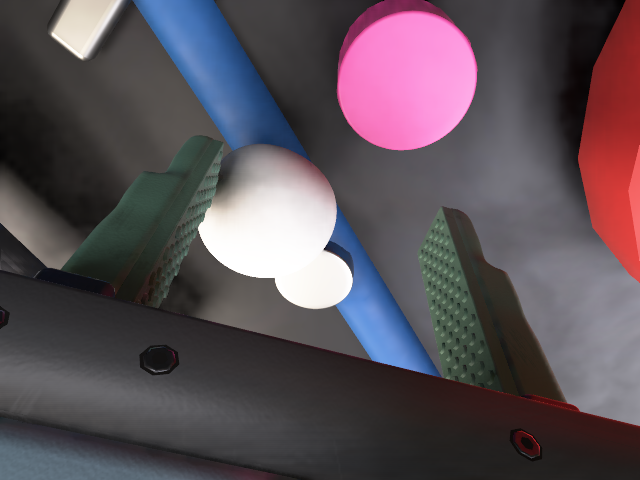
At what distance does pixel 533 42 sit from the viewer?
0.548 feet

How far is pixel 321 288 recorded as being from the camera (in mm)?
214

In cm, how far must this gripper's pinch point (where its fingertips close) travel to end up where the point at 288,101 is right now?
5.5

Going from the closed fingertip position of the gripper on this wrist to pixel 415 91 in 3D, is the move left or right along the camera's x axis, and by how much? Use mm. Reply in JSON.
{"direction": "right", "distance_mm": 28}

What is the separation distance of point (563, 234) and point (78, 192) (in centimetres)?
22.2

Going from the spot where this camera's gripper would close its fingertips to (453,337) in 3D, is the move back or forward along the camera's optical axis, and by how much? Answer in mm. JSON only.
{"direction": "back", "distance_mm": 35}

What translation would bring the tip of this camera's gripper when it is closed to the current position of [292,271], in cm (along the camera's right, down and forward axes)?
(-1.2, 2.4, 1.4)

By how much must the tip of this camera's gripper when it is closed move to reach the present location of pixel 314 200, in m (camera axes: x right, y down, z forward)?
(-0.004, 0.000, 0.002)

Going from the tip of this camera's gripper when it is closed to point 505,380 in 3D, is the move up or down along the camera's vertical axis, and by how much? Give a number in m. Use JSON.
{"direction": "down", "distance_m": 0.041}

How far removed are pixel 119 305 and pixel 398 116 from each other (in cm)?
11.7

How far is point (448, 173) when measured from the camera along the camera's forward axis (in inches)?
7.78

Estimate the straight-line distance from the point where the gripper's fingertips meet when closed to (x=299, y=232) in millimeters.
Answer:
14

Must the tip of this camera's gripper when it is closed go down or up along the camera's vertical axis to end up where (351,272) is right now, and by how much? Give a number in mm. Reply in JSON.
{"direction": "down", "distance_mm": 27}

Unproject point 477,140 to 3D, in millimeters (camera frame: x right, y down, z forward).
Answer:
(64, -40, 189)

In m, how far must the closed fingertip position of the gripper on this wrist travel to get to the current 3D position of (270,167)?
0.021

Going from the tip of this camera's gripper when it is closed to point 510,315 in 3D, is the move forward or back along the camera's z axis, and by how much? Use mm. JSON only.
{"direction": "back", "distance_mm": 41}

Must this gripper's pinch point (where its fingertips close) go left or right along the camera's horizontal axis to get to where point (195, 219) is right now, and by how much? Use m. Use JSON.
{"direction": "left", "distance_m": 0.035}

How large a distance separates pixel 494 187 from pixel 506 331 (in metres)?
0.110

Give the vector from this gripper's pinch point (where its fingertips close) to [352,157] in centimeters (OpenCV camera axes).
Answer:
(1.1, -2.2, 4.4)

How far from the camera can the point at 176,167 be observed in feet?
0.400
